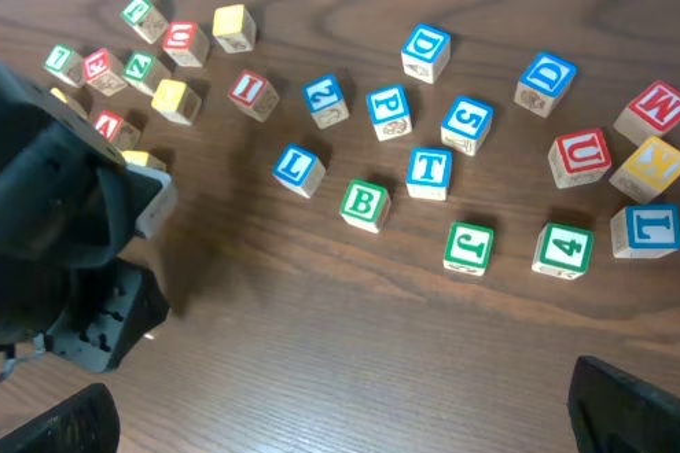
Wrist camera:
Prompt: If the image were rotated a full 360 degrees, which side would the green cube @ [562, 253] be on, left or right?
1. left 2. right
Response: 2.

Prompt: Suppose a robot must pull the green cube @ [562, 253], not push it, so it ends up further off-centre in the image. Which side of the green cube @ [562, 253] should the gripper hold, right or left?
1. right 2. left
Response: 1.

